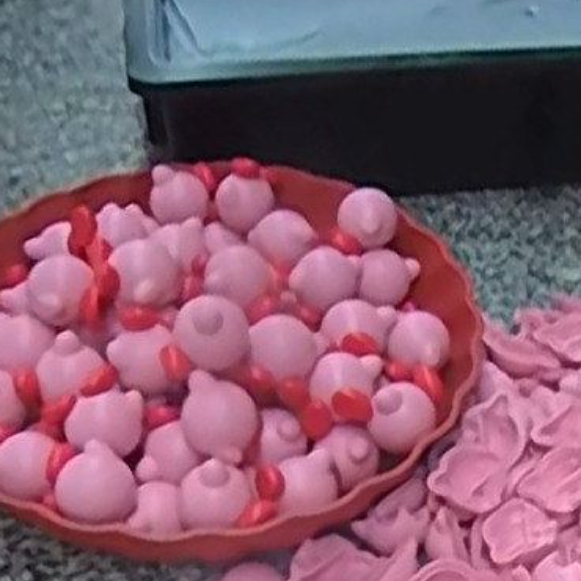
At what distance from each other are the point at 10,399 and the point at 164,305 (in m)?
0.071

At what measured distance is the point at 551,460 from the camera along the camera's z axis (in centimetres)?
43.1

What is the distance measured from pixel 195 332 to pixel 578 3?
0.507 meters

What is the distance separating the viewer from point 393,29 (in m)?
0.759

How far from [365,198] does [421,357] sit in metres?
0.088

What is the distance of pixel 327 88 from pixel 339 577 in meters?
0.273

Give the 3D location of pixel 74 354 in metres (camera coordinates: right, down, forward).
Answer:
(-0.085, 0.026, 0.444)

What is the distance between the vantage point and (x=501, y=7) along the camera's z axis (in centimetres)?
78.6

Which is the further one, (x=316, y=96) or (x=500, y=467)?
(x=316, y=96)

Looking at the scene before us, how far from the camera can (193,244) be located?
52.2 cm

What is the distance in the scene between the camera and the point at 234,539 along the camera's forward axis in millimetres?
399

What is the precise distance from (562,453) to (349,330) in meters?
0.105

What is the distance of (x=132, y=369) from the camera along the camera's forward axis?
435mm

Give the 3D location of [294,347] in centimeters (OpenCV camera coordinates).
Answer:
(0.2, 2.4, 45.0)

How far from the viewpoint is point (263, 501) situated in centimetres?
40.8

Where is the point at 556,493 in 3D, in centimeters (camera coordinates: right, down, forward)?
(10.5, 8.0, 42.1)

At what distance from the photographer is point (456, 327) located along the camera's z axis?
0.492 metres

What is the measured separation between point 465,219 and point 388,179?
0.191 ft

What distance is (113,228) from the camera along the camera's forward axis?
0.523 m
